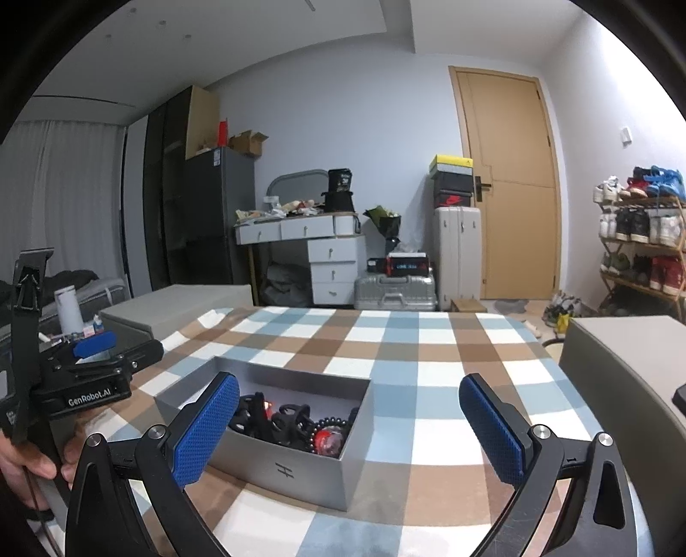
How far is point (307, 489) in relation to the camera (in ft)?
0.486

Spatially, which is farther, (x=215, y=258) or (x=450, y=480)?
(x=215, y=258)

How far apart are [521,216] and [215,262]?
257.1 centimetres

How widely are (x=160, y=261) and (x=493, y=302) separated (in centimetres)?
319.8

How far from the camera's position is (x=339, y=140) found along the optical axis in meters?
1.965

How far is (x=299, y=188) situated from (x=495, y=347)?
209.1 centimetres

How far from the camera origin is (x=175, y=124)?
5.847 feet

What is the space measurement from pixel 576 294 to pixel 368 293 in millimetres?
1767

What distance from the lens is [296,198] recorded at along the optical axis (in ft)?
6.910

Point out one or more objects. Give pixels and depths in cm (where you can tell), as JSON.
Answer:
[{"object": "open silver-grey box", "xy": [279, 463], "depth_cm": 14.6}, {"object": "checked tablecloth", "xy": [429, 343], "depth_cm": 42.4}, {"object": "dark beaded bracelet", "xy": [332, 423]}]

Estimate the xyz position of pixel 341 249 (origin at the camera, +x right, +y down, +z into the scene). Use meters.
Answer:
(-0.061, -0.328, 1.759)

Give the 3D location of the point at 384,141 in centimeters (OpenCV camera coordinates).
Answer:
(27.7, -129.0, 189.2)

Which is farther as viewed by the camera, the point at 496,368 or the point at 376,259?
the point at 376,259

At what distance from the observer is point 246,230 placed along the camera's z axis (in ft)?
6.150

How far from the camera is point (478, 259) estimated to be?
152.6 cm

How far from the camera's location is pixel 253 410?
20.3 cm

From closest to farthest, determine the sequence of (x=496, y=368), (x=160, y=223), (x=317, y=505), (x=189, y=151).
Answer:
(x=317, y=505) → (x=496, y=368) → (x=189, y=151) → (x=160, y=223)

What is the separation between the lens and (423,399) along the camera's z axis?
0.913 feet
